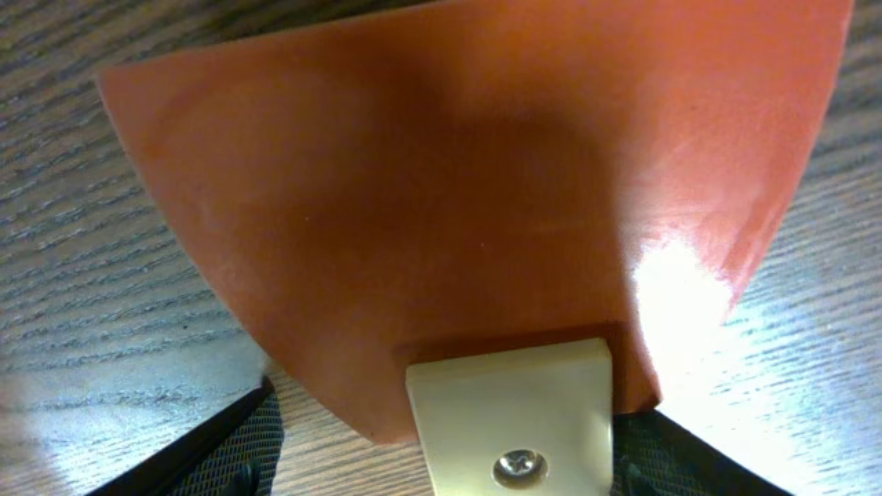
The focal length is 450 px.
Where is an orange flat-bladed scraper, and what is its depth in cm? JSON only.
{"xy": [469, 179], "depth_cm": 7.2}
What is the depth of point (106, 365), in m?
0.091
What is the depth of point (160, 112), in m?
0.071
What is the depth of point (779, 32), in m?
0.065
